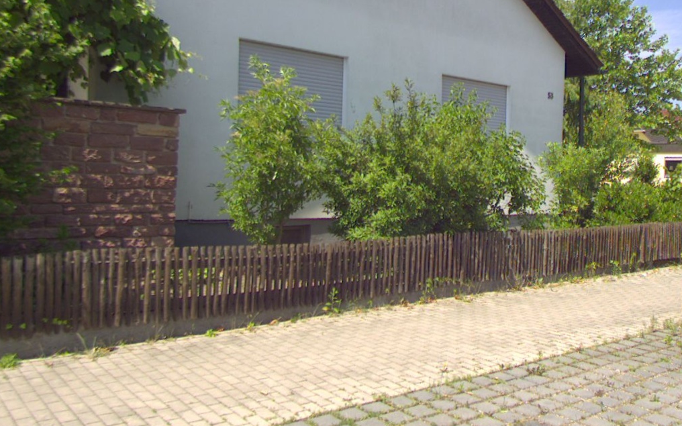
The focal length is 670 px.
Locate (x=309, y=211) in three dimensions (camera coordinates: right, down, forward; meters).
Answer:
(-0.45, -0.03, 10.19)

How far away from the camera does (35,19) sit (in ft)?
22.8

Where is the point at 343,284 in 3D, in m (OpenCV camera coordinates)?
(0.03, 0.71, 7.00)

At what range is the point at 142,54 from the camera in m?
7.78

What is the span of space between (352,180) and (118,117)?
109 inches

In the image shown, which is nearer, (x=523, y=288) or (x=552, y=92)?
(x=523, y=288)

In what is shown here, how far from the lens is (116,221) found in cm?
749

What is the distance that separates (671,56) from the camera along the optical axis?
30.1m

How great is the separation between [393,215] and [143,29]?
3.52 metres

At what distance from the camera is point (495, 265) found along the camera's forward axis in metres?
8.41

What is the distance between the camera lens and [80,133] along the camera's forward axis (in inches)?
284

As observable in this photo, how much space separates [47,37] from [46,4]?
2.93 feet

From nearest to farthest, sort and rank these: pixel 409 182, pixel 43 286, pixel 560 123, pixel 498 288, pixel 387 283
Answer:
pixel 43 286
pixel 387 283
pixel 409 182
pixel 498 288
pixel 560 123

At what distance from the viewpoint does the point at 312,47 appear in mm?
10077

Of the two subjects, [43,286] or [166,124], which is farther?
[166,124]

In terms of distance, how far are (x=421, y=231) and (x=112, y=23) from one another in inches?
162

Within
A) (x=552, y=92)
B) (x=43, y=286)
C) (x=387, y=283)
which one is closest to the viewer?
(x=43, y=286)

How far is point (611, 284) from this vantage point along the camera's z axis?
9036mm

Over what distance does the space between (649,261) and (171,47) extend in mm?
8090

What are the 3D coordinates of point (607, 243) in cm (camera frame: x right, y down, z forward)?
(408, 45, 989)

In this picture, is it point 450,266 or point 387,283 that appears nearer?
point 387,283

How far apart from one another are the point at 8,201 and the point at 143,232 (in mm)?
2119

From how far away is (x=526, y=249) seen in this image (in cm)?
877
